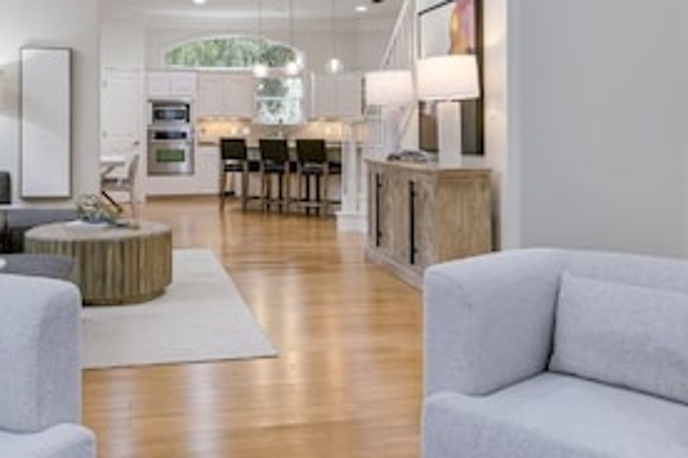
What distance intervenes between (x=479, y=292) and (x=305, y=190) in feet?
26.4

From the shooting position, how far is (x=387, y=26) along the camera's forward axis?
12881 mm

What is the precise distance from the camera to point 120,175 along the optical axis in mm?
8707

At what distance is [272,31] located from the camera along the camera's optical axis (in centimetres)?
1296

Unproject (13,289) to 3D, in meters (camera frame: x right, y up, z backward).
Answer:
(-0.89, -0.16, -2.14)

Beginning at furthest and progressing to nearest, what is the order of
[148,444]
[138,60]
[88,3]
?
[138,60] → [88,3] → [148,444]

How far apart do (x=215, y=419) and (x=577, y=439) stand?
1747 mm

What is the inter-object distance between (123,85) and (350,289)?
25.4 ft

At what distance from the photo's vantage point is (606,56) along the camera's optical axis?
11.2 ft

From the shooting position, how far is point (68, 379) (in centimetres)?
217

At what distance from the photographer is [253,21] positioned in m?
12.7

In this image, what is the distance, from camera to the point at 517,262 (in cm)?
266

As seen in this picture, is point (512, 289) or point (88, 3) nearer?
point (512, 289)

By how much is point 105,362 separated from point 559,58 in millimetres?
2658

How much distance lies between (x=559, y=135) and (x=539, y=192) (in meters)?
0.26

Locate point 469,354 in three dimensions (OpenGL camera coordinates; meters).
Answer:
(0.36, -0.36, -2.43)

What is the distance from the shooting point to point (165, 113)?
12.6 meters

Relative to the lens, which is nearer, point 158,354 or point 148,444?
point 148,444

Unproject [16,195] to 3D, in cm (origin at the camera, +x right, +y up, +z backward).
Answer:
(-283, 29, -673)

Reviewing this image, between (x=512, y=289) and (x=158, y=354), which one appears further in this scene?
(x=158, y=354)

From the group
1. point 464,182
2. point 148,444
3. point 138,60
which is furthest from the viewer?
point 138,60

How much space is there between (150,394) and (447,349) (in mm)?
1765

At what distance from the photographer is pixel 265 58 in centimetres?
1344
